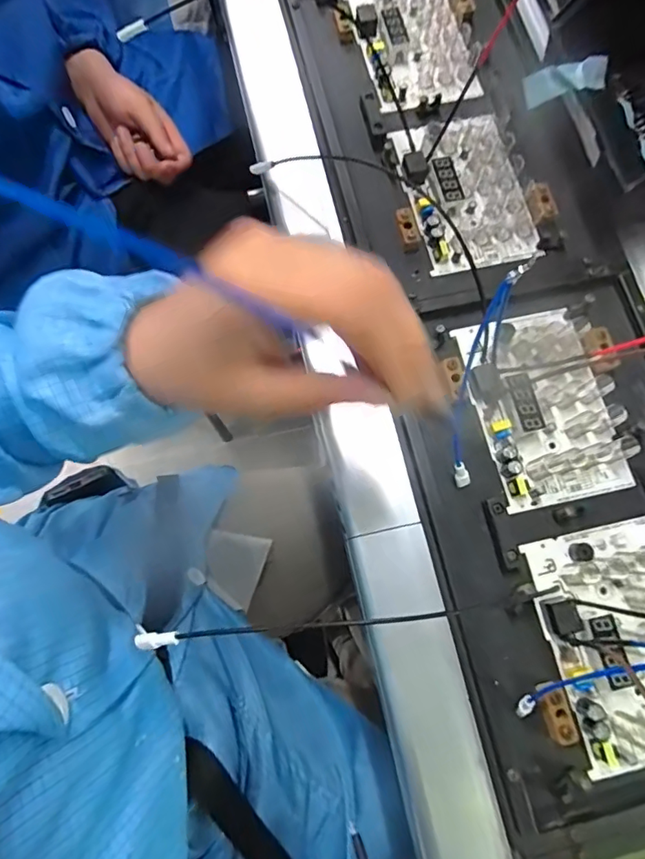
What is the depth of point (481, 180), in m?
0.383
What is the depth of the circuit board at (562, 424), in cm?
34.3
